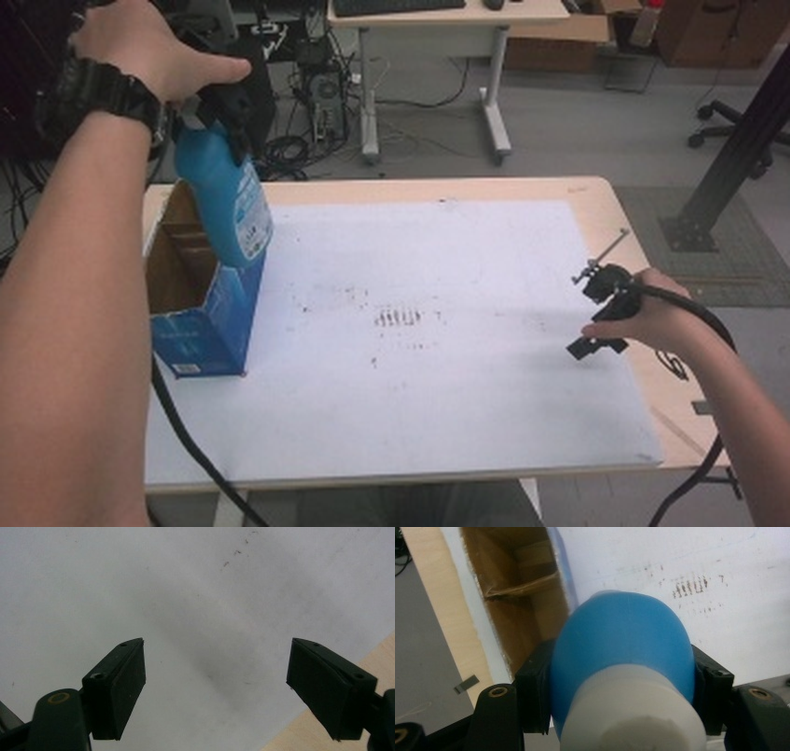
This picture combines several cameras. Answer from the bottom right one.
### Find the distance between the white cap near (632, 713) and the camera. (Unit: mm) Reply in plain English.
The distance between the lens and the white cap near (632, 713) is 52 mm.

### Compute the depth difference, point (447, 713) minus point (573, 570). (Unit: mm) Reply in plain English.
How much farther point (447, 713) is than point (573, 570) from the camera: 694 mm.

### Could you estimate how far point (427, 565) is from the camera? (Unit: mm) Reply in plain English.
Point (427, 565) sits 402 mm from the camera.

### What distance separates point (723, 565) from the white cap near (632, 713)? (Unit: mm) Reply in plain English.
Measured in 3D, the distance from point (723, 565) to the white cap near (632, 713) is 453 mm.

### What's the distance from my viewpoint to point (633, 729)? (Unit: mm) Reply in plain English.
From the lens, point (633, 729) is about 51 mm away.

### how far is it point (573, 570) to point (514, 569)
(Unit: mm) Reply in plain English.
Point (573, 570) and point (514, 569) sit about 108 mm from each other.

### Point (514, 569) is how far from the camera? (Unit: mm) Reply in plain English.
The camera is separated from point (514, 569) by 362 mm.

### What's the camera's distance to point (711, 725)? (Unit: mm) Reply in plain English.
Looking through the camera, point (711, 725) is about 79 mm away.

